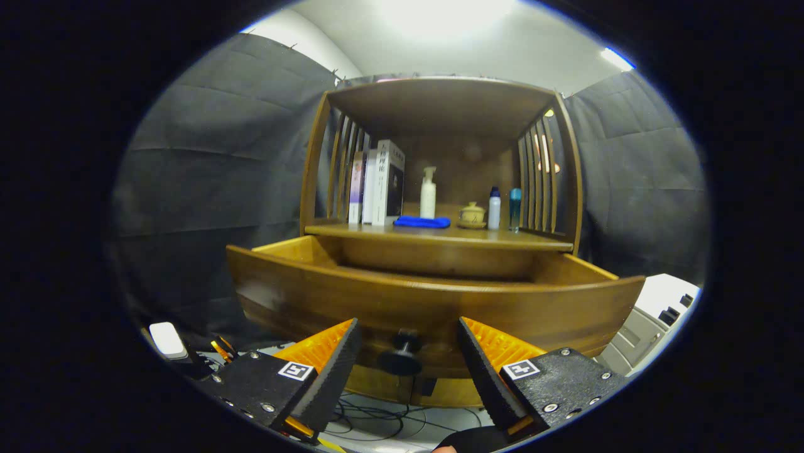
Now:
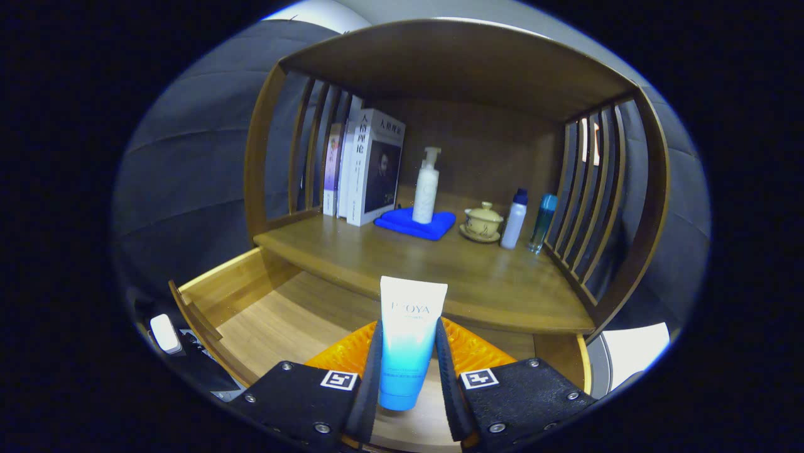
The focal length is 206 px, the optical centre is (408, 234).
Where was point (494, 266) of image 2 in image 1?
[488, 237]
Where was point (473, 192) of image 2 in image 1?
[459, 201]
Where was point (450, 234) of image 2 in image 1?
[451, 227]
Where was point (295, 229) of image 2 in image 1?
[334, 226]
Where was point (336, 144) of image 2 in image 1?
[360, 167]
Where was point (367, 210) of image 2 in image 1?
[388, 214]
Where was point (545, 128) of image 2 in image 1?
[504, 145]
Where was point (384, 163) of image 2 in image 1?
[395, 182]
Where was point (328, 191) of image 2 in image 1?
[353, 204]
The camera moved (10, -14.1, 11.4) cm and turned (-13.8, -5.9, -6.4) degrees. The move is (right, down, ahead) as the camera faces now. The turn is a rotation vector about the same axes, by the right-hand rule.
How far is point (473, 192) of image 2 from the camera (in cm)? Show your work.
Match in image 1: (459, 201)
Lens distortion: too large to triangulate
Depth by eye ≈ 48.1 cm
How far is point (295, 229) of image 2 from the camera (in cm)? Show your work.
Match in image 1: (334, 226)
Lens distortion: too large to triangulate
Depth by eye ≈ 35.1 cm
